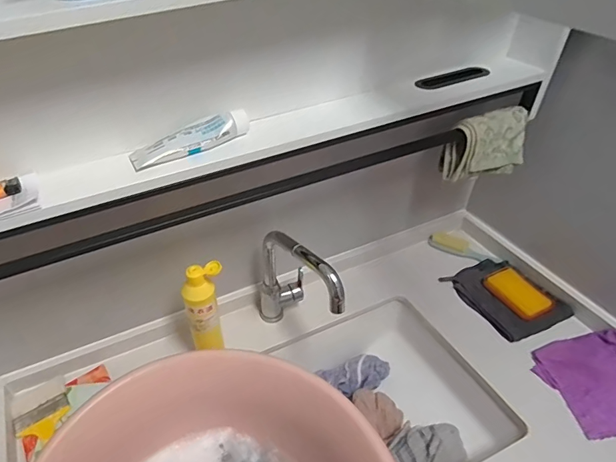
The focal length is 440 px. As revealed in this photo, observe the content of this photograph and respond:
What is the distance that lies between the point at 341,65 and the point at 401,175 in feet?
1.234

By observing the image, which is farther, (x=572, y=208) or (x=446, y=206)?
(x=446, y=206)

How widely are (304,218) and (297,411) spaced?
537 millimetres

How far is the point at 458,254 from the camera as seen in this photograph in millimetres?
1026

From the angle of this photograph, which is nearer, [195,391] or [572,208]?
[195,391]

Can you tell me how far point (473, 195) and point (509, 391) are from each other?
446 mm

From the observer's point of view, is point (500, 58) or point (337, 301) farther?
point (500, 58)

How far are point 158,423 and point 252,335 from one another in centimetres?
31.5

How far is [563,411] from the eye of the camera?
2.426 ft

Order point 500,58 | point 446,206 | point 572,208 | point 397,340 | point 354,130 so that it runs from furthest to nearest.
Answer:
point 446,206 → point 397,340 → point 500,58 → point 572,208 → point 354,130

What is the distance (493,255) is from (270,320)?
51.3 centimetres

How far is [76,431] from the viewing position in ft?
1.617

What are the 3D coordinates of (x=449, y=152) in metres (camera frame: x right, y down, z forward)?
(0.240, -0.134, 0.816)

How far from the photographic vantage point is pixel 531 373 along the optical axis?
0.794 meters

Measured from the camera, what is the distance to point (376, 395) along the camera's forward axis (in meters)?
0.839

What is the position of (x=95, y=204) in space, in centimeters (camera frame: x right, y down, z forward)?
(-26.3, -3.3, 51.4)

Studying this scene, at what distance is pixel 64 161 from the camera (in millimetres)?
591

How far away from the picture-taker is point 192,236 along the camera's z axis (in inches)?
33.60

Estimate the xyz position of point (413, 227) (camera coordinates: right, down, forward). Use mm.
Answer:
(238, -4, 1066)

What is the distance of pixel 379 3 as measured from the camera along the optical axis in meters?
0.618

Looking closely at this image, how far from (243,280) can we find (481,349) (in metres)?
0.459

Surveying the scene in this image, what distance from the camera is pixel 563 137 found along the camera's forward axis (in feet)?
2.896

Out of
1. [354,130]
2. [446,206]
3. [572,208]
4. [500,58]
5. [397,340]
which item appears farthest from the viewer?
[446,206]
